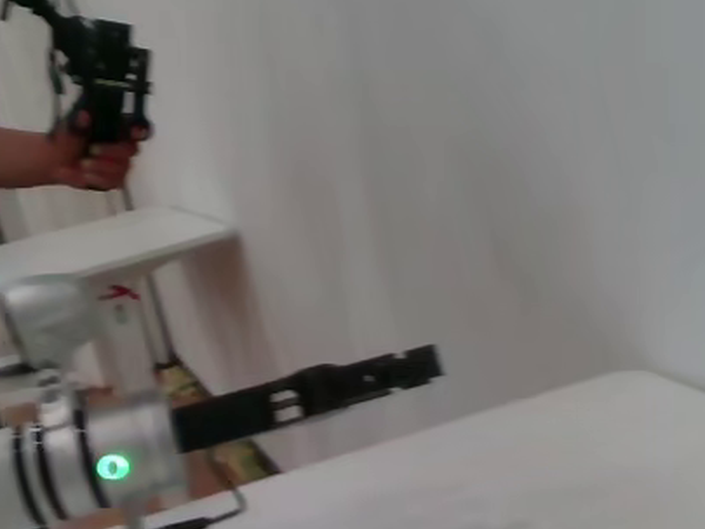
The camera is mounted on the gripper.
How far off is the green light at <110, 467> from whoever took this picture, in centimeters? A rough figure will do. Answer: 50 cm.
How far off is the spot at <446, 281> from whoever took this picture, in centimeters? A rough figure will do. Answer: 118 cm.
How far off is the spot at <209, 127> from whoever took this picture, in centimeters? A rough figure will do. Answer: 198 cm.
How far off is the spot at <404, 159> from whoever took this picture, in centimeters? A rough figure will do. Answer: 119 cm.
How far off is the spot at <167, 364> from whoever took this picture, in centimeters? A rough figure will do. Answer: 327 cm.
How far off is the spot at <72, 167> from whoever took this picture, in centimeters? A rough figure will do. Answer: 115 cm.
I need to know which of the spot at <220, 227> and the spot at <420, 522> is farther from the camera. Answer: The spot at <220, 227>.
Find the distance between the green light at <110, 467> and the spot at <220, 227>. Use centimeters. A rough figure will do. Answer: 164 cm.
